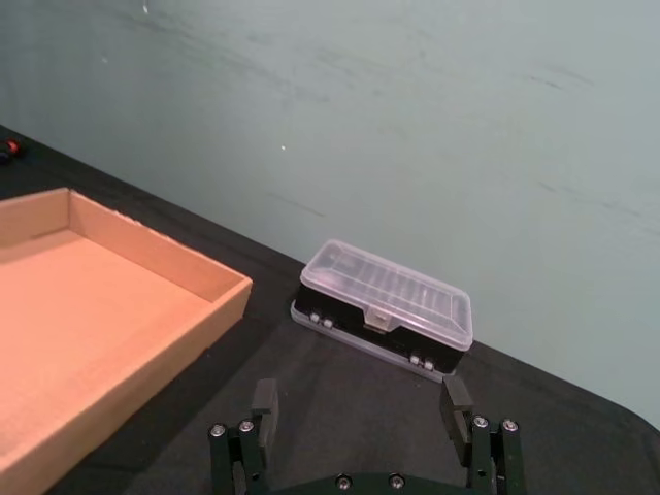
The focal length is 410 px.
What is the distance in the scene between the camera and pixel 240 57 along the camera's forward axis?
0.688 m

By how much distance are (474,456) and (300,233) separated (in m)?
0.655

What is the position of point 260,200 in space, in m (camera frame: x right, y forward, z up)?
(-0.130, 0.771, 0.091)

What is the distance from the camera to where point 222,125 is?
0.742 metres

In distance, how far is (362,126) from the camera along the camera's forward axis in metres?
0.657

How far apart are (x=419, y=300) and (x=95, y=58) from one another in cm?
80.2

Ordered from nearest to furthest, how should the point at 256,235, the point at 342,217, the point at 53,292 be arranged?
the point at 53,292, the point at 342,217, the point at 256,235

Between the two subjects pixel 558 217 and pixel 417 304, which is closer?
pixel 417 304

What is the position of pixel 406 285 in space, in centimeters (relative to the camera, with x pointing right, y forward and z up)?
(7.4, 38.9, -3.5)

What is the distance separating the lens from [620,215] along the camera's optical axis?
573 mm

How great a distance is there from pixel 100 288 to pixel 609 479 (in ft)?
1.424

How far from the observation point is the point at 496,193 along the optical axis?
2.039 ft

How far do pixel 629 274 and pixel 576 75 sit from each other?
0.299 meters

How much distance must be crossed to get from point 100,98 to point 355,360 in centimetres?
78.5

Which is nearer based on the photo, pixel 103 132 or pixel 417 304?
pixel 417 304

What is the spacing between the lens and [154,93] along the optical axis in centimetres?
76.9

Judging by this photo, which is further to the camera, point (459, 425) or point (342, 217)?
point (342, 217)

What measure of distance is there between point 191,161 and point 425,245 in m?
0.474

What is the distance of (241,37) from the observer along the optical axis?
2.216 feet

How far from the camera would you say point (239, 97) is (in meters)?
0.713

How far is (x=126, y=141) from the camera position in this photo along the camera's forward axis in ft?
2.728

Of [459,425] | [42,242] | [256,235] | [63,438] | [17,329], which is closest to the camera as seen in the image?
[459,425]

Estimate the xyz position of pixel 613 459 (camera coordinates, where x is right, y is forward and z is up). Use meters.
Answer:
(0.239, 0.339, -0.178)
